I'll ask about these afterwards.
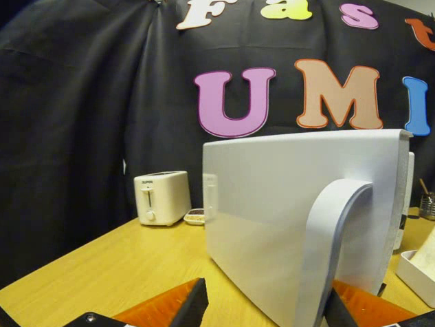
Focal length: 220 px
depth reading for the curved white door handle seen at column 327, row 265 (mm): 95
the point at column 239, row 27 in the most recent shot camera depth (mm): 786
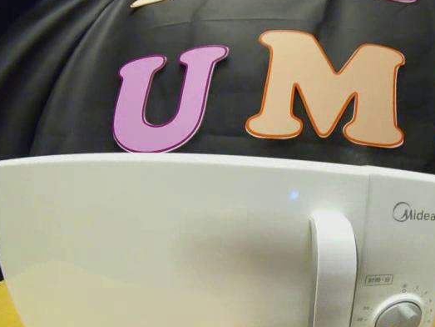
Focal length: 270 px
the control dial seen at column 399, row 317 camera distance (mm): 110
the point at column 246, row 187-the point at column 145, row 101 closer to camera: point at column 246, row 187
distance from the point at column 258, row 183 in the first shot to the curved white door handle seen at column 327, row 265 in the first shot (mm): 122
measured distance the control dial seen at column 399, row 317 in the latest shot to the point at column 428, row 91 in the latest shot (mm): 613
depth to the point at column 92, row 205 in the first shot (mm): 676
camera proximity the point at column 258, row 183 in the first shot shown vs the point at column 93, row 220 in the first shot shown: point at column 258, row 183 in the first shot shown
